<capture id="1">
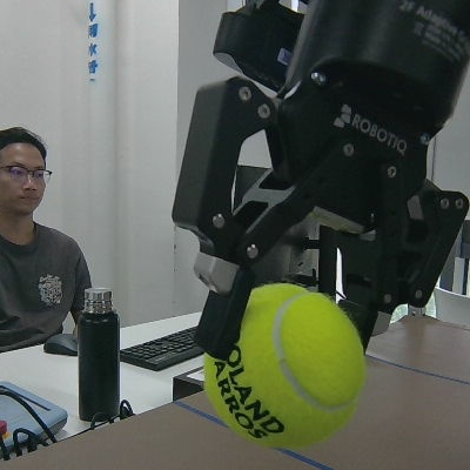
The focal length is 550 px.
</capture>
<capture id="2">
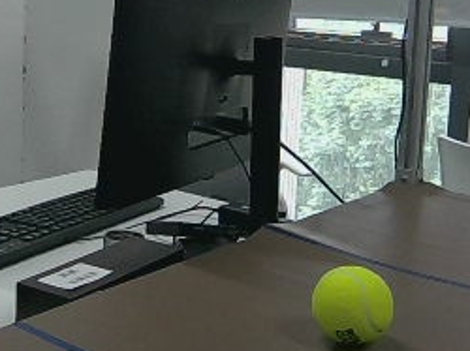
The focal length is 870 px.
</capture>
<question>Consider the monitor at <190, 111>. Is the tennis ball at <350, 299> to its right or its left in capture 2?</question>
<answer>Right.</answer>
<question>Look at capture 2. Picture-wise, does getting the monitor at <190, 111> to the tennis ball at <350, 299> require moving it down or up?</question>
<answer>Down.</answer>
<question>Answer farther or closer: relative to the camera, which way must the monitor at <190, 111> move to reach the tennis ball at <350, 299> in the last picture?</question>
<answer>Closer.</answer>
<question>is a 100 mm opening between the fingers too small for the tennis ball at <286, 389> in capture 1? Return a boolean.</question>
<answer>False</answer>
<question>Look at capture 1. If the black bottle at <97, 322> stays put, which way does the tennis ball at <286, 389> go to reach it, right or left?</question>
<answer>Left.</answer>
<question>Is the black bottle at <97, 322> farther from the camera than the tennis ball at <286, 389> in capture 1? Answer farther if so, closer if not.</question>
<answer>Farther.</answer>
